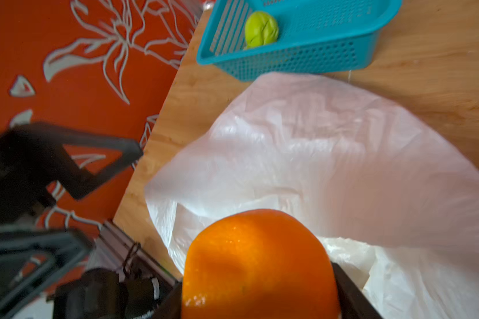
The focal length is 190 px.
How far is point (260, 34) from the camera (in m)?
0.405
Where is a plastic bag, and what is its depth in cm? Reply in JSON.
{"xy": [311, 148], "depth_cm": 18.6}
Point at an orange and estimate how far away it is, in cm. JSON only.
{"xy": [259, 292], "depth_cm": 6.6}
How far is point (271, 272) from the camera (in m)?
0.068
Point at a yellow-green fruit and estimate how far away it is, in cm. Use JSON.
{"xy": [261, 25], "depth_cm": 40.1}
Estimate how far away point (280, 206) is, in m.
0.189
